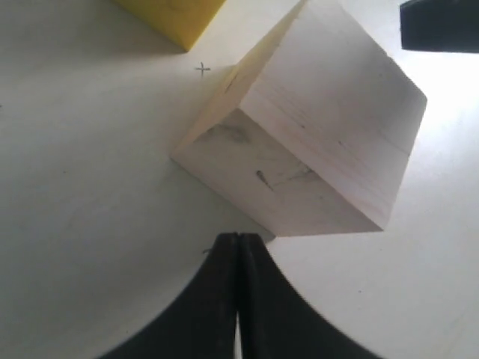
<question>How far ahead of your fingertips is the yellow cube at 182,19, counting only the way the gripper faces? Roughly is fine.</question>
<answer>11 centimeters</answer>
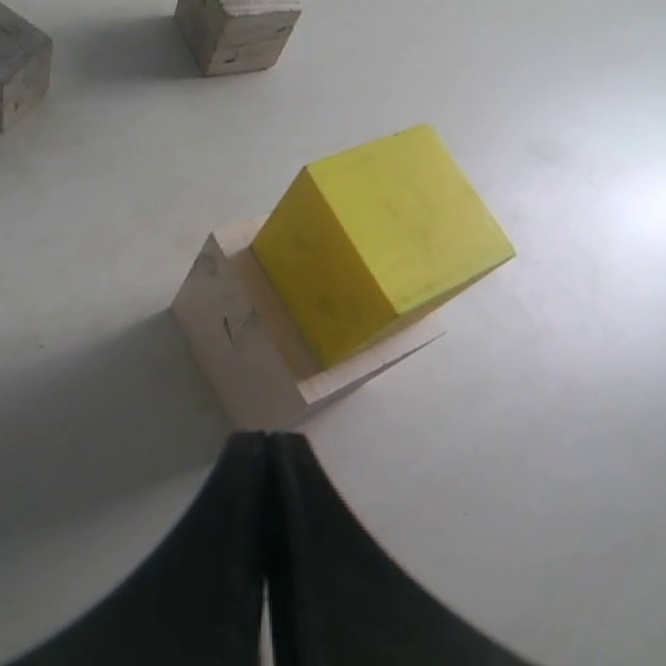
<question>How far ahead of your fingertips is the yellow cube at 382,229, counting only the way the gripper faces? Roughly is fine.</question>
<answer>12 centimeters</answer>
